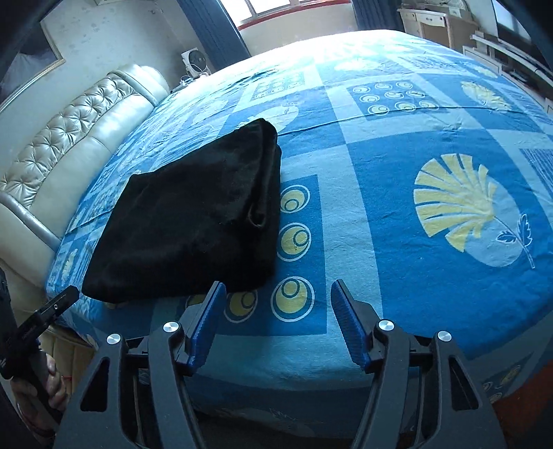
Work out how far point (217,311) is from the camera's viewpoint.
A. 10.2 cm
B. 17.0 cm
A.
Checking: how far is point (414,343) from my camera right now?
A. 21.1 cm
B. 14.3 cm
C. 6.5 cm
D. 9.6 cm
C.
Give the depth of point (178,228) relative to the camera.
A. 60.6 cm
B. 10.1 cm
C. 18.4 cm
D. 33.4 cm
C.
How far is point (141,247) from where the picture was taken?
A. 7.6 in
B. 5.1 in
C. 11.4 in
A.
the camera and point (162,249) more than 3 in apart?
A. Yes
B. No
A.
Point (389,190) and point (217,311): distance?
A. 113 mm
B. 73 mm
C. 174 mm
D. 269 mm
C.
